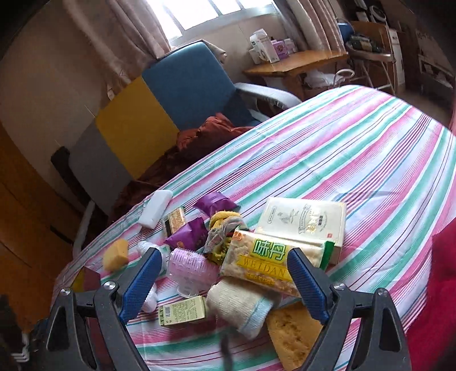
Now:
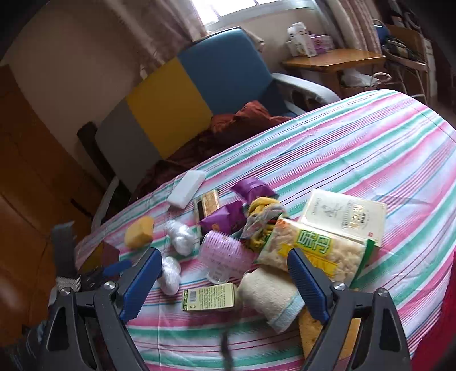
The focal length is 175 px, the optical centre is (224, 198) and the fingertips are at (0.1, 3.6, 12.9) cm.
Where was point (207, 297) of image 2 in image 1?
[181, 311]
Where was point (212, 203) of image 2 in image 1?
[178, 221]
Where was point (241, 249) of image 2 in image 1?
[205, 263]
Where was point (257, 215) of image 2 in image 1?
[216, 229]
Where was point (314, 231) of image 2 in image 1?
[269, 240]
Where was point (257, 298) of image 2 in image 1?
[223, 308]
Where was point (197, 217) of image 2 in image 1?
[165, 235]
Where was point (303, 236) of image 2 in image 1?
[258, 245]
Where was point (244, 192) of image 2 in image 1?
[205, 208]
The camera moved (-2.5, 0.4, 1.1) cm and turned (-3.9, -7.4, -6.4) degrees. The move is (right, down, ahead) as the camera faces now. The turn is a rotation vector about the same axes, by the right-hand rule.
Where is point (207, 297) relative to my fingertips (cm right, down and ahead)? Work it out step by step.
Match in image 1: (181, 311)
Lens distortion: too large to triangulate
Estimated depth ~ 18.6 cm
Right of the camera ~ -2.0 cm
Down from the camera ~ 11.9 cm
From the fingertips = (right, down, depth) - fingertips = (-2.0, 11.9, 18.6) - (0.1, 3.6, 12.9) = (-2.1, 8.3, 5.7) cm
Between the fingers? no
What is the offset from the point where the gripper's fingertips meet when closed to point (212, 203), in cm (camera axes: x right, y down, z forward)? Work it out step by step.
Match in image 1: (178, 221)
Lens distortion: too large to triangulate
Estimated depth ~ 31.1 cm
Right of the camera = (x - centre x) * depth / focal length = (212 - 224) * 31.1 / 175 = -2.1 cm
Down from the camera = (y - centre y) * depth / focal length = (203 - 198) * 31.1 / 175 = 0.9 cm
From the fingertips = (right, down, depth) - fingertips = (-2.1, 0.9, 31.1) - (0.1, 3.6, 12.9) = (-2.2, -2.7, 18.2) cm
Between the fingers? no
